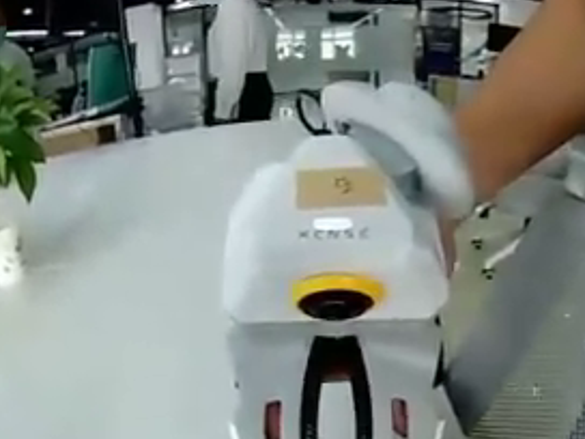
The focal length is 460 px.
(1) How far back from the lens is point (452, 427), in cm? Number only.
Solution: 26.5
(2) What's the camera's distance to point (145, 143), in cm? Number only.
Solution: 153.7
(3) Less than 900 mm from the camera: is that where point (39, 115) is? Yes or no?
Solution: Yes
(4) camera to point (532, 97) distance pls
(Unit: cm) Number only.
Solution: 26.8
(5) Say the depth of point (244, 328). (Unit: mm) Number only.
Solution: 172
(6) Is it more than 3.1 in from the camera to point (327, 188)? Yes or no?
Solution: Yes
